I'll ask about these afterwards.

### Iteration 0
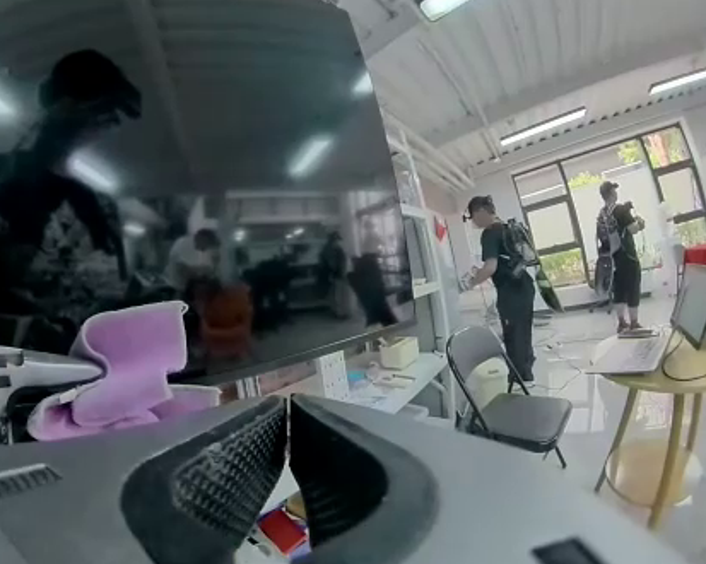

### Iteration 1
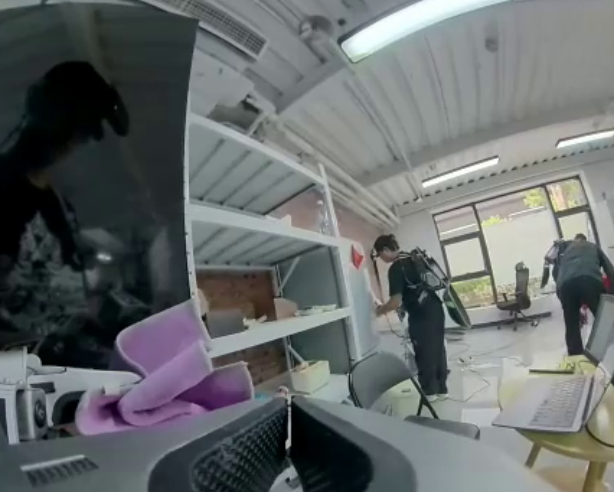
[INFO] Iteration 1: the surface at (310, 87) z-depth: 174.6cm
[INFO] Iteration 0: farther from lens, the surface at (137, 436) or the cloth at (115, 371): the cloth at (115, 371)
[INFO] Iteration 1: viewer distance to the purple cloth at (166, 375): 14.4cm
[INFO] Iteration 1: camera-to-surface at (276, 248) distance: 137.4cm
